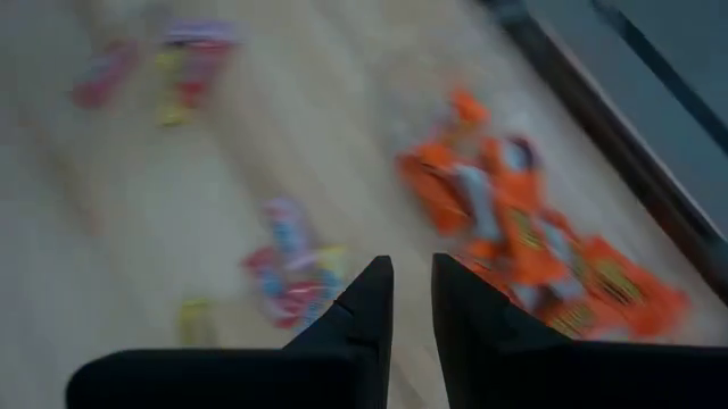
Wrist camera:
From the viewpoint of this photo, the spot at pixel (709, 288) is 29.9 centimetres away.
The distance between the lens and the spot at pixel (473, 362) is 6.7 centimetres.
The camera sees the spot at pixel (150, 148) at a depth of 30.8 centimetres.
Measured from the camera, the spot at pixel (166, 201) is 30.0 centimetres away.
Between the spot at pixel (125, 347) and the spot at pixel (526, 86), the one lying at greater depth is the spot at pixel (526, 86).
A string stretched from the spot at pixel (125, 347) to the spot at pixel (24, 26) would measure 29.5 centimetres.
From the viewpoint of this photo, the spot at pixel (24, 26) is 32.5 centimetres away.
